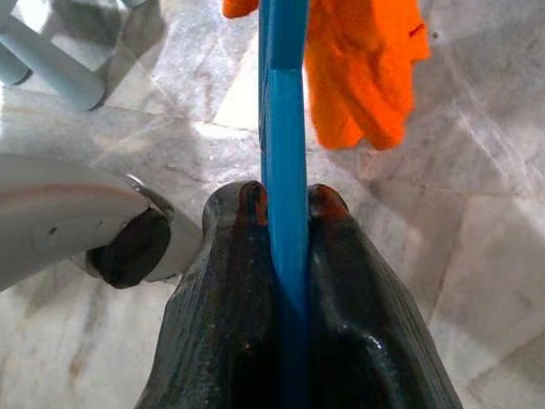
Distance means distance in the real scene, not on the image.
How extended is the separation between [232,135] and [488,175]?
430mm

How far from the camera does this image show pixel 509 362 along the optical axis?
61.6 cm

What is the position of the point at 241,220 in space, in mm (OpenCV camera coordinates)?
(-5, 3, 75)

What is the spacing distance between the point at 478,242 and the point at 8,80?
96.1 centimetres

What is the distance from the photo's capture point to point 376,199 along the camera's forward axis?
70.4 cm

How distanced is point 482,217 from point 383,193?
0.151 metres

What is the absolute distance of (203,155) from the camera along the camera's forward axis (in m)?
0.791

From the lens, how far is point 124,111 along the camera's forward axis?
86.5 centimetres

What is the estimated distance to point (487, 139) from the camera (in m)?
0.681

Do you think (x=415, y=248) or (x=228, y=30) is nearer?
(x=415, y=248)

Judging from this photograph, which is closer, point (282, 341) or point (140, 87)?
point (282, 341)

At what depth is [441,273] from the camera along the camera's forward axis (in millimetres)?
661

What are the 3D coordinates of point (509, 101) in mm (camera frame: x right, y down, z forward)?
(376, -165, 685)

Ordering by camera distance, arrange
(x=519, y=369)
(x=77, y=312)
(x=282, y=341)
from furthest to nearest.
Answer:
1. (x=77, y=312)
2. (x=519, y=369)
3. (x=282, y=341)

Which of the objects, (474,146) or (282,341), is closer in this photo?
(282,341)

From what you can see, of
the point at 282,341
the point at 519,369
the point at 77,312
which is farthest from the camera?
the point at 77,312

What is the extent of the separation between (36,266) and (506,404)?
24.54 inches

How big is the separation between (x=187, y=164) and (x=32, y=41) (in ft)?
1.075

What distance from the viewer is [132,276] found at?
0.385 metres

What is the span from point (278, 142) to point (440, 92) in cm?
71.3

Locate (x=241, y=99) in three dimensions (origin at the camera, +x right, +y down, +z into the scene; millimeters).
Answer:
(-58, -195, 797)

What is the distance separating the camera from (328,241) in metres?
0.070

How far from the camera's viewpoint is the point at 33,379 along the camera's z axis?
0.797 metres
